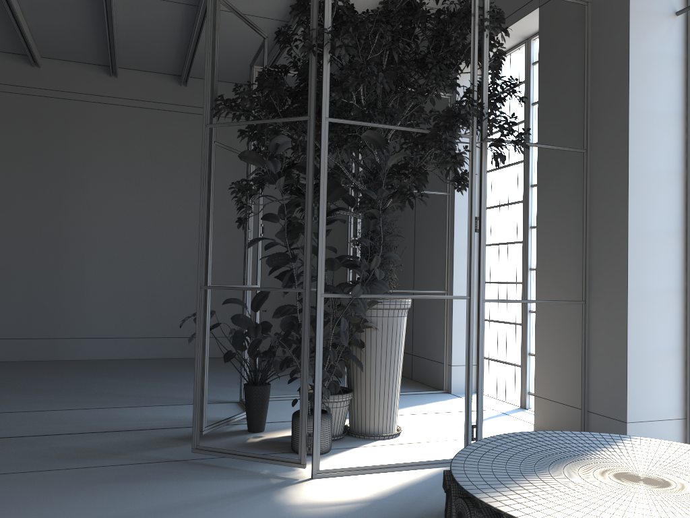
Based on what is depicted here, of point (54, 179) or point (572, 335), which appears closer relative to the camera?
point (572, 335)

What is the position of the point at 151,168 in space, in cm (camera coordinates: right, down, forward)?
(-292, -136, 903)

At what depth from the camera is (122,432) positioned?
15.4ft

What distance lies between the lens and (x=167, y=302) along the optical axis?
9.05m

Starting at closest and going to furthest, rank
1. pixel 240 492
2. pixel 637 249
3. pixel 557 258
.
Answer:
pixel 240 492 < pixel 637 249 < pixel 557 258

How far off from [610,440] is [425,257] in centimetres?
419

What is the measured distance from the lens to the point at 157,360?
8778mm

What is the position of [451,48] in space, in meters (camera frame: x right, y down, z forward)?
(0.83, -1.63, 4.65)

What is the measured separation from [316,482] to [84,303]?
6.22 m

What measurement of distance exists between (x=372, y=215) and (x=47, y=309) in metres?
6.54

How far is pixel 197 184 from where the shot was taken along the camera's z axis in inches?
364

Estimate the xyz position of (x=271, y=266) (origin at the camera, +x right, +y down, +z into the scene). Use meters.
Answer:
(-0.59, 0.06, 4.86)

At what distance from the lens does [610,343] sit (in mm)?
4228

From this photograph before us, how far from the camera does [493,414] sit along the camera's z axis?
18.6 feet

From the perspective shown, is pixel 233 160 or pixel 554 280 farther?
pixel 233 160

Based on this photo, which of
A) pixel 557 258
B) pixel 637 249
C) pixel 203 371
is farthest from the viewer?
pixel 557 258

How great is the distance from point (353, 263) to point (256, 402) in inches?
53.0

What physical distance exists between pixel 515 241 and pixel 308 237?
3.22 metres

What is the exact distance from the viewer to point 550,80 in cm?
494

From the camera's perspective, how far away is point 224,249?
30.7ft

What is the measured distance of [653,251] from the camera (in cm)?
418

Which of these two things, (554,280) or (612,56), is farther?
(554,280)

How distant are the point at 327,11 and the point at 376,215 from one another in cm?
134
